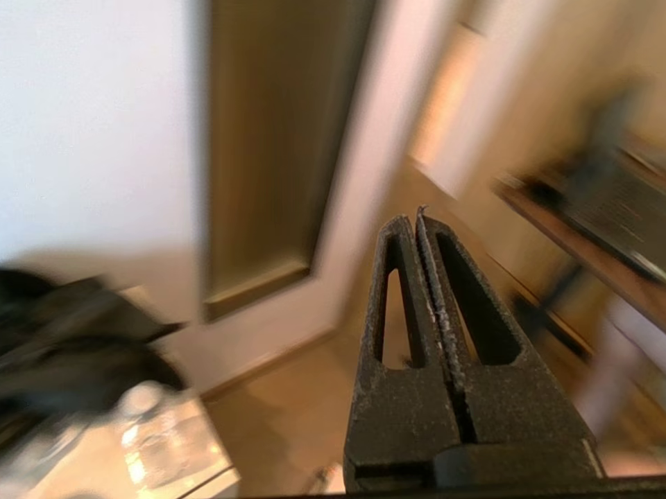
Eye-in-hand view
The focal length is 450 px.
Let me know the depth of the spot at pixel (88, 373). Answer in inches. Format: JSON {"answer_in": 21.0}
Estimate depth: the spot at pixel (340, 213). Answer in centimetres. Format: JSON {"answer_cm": 101.7}
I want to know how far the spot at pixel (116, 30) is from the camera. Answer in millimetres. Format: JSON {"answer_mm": 460}
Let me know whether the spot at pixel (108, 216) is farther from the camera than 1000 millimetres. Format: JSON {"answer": false}
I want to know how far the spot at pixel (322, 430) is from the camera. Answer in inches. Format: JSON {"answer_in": 53.8}
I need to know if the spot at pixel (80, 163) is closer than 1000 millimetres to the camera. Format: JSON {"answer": true}
